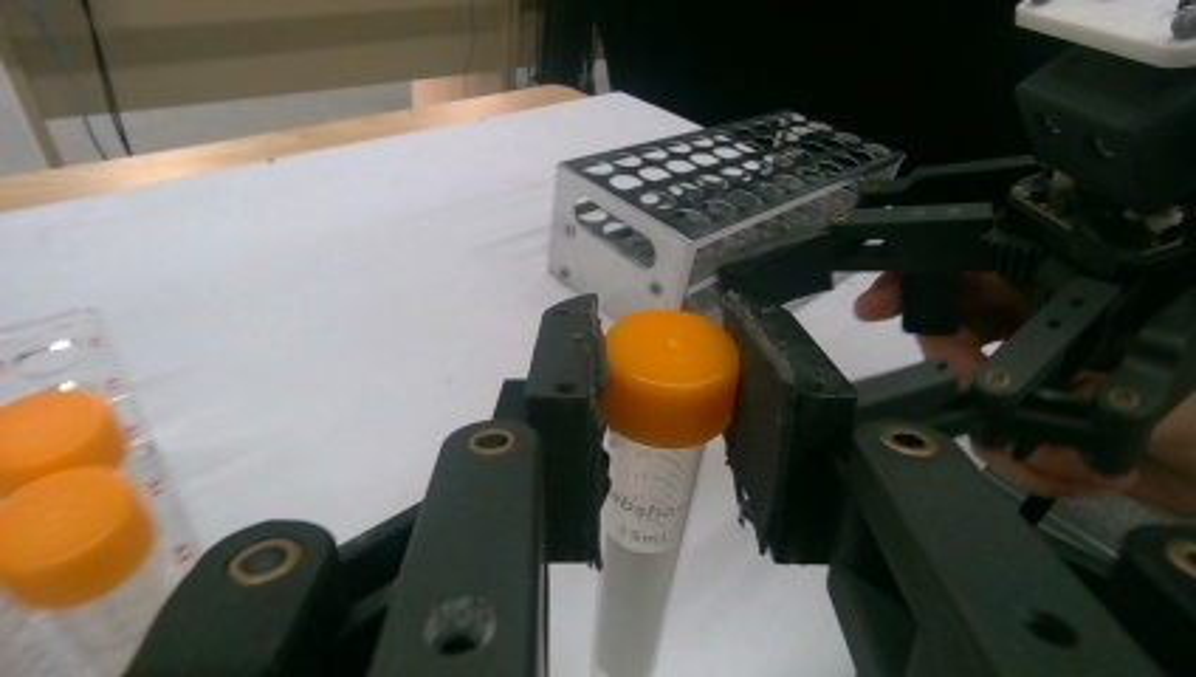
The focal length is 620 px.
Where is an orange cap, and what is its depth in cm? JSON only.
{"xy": [669, 351], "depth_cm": 9.9}
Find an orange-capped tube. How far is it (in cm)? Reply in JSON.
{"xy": [60, 430], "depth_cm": 11.1}
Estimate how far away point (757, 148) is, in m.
0.410
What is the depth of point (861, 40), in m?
1.028
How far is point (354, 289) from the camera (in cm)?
35.6
